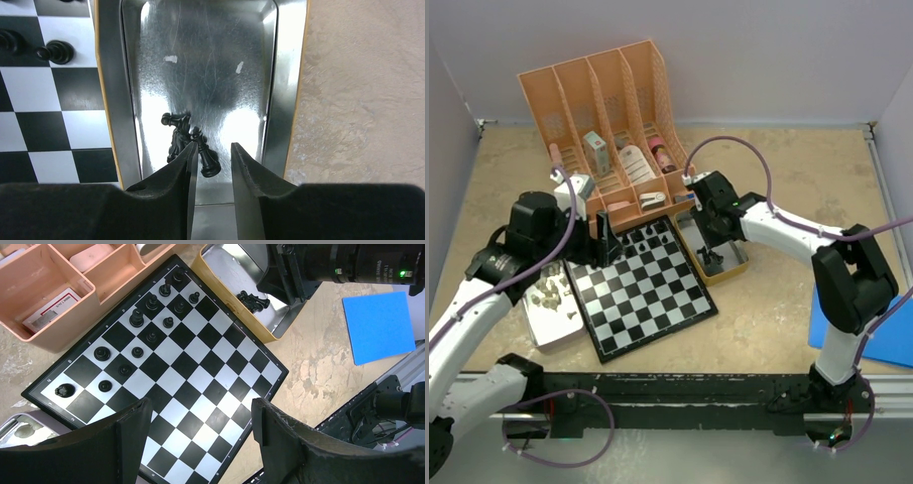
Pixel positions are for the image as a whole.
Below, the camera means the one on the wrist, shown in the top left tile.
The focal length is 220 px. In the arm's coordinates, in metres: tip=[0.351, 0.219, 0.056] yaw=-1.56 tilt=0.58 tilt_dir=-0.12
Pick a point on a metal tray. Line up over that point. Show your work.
Metal tray: pixel (286, 75)
Spot straight below the gripper: (210, 125)
Offset right in the image ≈ 0.054 m
Offset up in the image ≈ 0.045 m
Image right, in the arm's axes = (cos(yaw), sin(yaw)) = (cos(-1.56), sin(-1.56)) = (0.011, -1.000)
Image up, in the arm's axes = (-sin(yaw), cos(yaw)) = (1.000, 0.011)
Move = offset right × image right + offset up × image up = 0.054 × (0.011, -1.000) + 0.045 × (1.000, 0.011) = (0.046, -0.054) m
Goal = tip + move = (0.351, 0.219) + (0.046, -0.054) = (0.397, 0.165) m
Length of the move = √(0.046² + (-0.054)²) = 0.071 m
Lined up before the move (within 0.02 m)? 0.071 ≥ 0.02, so no
